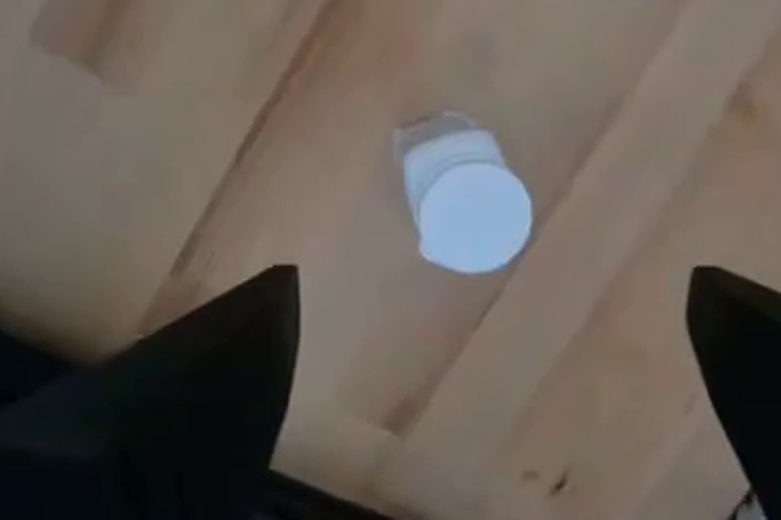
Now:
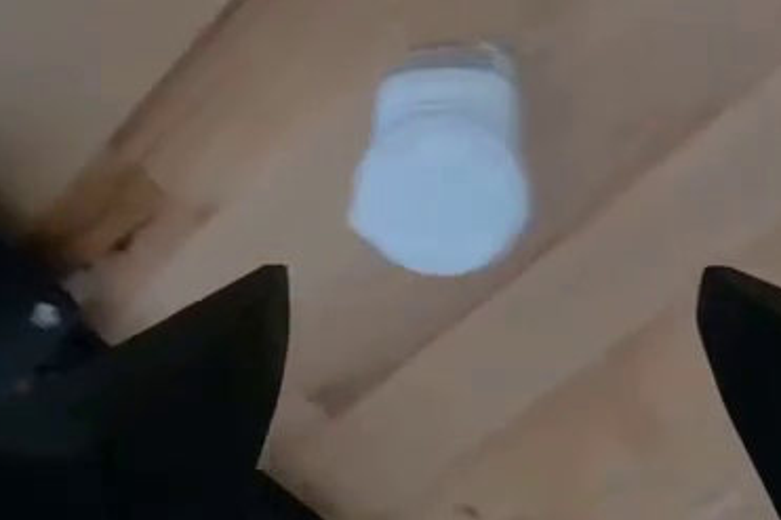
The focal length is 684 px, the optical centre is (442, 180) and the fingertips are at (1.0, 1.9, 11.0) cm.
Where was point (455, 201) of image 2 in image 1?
[489, 217]
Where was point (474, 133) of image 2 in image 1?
[489, 169]
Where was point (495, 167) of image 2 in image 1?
[511, 188]
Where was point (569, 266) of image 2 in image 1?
[546, 255]
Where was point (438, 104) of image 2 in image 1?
[461, 156]
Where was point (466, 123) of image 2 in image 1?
[482, 164]
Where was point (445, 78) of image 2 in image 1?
[455, 139]
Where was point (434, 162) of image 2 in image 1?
[471, 196]
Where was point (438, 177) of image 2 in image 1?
[475, 205]
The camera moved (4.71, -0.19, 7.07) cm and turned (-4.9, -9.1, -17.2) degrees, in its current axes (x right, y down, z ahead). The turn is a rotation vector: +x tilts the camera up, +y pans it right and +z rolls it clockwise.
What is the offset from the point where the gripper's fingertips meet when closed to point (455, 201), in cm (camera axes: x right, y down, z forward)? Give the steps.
Same point in image 1: (489, 217)
Lens distortion: small
With the camera's turn undone = (489, 217) rotated by (4.9, 9.1, 17.2) degrees = (594, 188)
Parallax in x = 594 − 455 = 139 px
Pixels from centre = 594 − 442 = 152 px
Depth = (focal length × move right − pixels from centre × move ahead) / parallax = (684 × 4.71 − 152 × 7.07) / 139 = (3221.64 − 1074.64) / 139 = 2147 / 139 = 15.4 cm
Right of the camera = (x − centre x) × depth / focal length = (455 − 442) × 15.4 / 684 = 0.3 cm
Down from the camera = (y − centre y) × depth / focal length = (201 − 180) × 15.4 / 684 = 0.5 cm
From the fingertips = (right, down, depth) − fingertips = (0.3, 0.5, 15.4) − (1.0, 1.9, 11.0) = (-0.7, -1.4, 4.4) cm
Between the fingers? no
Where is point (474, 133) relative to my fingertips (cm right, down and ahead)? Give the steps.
Same point in image 1: (489, 169)
Lens distortion: small
With the camera's turn undone = (489, 169) rotated by (4.9, 9.1, 17.2) degrees = (609, 141)
Parallax in x = 609 − 474 = 135 px
Pixels from centre = 609 − 442 = 167 px
Depth = (focal length × move right − pixels from centre × move ahead) / parallax = (684 × 4.71 − 167 × 7.07) / 135 = (3221.64 − 1180.69) / 135 = 2040.95 / 135 = 15.1 cm
Right of the camera = (x − centre x) × depth / focal length = (474 − 442) × 15.1 / 684 = 0.7 cm
Down from the camera = (y − centre y) × depth / focal length = (133 − 180) × 15.1 / 684 = -1.0 cm
From the fingertips = (right, down, depth) − fingertips = (0.7, -1.0, 15.1) − (1.0, 1.9, 11.0) = (-0.3, -2.9, 4.1) cm
Between the fingers? no
